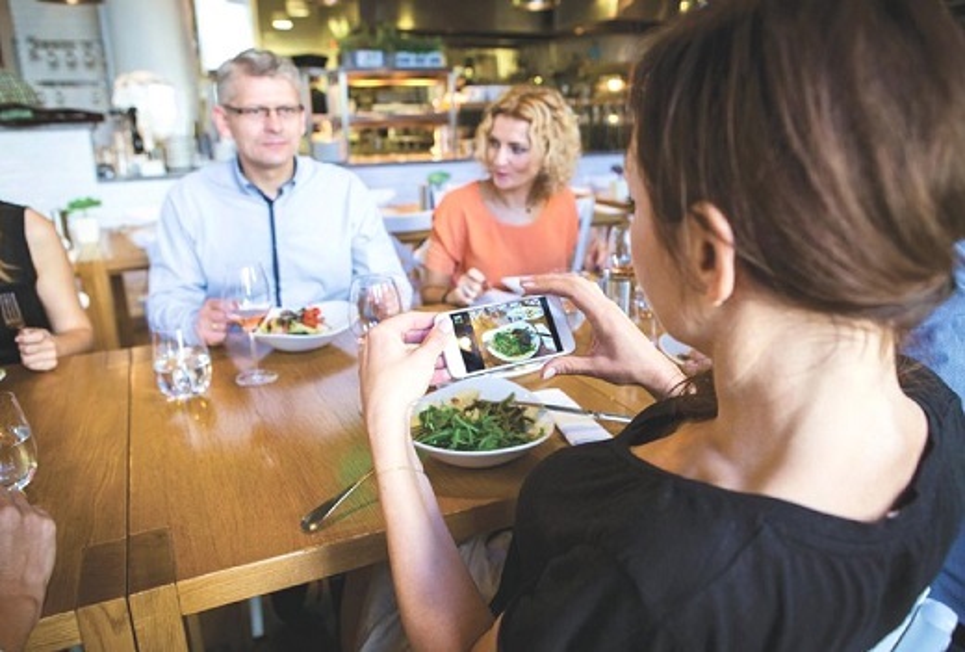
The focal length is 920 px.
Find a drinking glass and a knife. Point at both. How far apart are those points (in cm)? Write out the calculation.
Drinking glass: at (249, 314), depth ≈ 166.4 cm
Knife: at (578, 411), depth ≈ 139.6 cm
Offset across the image ≈ 58.4 cm
Depth offset = 166.4 - 139.6 = 26.8 cm
Distance = √(offset across the image² + depth offset²) = √(58.4² + 26.8²) = 64.3 cm
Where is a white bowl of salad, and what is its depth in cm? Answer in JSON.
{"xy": [485, 418], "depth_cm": 132.4}
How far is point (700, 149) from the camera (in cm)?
85.4
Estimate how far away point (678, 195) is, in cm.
87.9
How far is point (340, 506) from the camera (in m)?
1.192
